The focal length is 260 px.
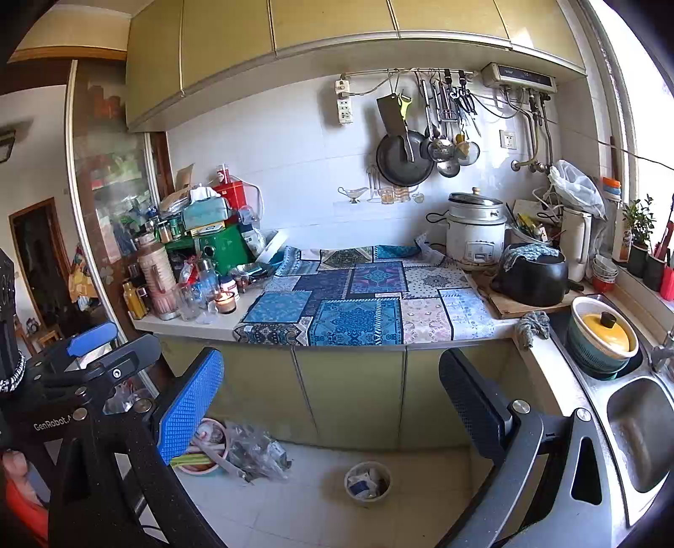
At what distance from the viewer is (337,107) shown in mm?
875

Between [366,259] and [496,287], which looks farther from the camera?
[366,259]

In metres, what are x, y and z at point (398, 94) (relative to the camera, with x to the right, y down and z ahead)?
(0.250, -0.678, 0.761)

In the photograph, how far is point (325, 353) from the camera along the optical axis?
725mm

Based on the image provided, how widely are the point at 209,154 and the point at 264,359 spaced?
944mm

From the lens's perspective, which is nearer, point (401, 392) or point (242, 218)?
point (401, 392)

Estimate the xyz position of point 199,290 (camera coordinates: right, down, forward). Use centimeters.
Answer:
(-46.0, 3.8, 83.1)

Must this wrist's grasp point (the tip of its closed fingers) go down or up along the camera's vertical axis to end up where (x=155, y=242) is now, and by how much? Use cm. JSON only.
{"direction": "up", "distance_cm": 16.8}

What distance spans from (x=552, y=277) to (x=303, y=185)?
3.192 ft

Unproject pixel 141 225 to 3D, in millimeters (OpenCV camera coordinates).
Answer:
(-915, -259, 1002)

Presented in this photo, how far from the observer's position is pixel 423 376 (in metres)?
0.705

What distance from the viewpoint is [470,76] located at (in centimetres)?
67.1

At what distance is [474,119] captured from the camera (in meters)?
0.740

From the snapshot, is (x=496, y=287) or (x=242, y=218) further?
(x=242, y=218)

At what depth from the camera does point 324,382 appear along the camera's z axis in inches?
30.83

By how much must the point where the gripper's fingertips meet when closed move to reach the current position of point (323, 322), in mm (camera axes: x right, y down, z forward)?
(-21, 83, 593)

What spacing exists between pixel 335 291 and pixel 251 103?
874 mm

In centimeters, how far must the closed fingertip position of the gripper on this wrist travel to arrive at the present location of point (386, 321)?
58.2

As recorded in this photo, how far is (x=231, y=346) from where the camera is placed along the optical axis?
78.8 centimetres

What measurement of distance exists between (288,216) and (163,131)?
0.846 meters

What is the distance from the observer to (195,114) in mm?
914

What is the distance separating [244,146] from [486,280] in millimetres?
1095

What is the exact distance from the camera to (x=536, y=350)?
45.0 centimetres

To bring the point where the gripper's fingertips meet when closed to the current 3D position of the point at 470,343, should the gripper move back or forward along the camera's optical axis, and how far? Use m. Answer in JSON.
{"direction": "forward", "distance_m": 0.485}

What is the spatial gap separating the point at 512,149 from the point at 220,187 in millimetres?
1273
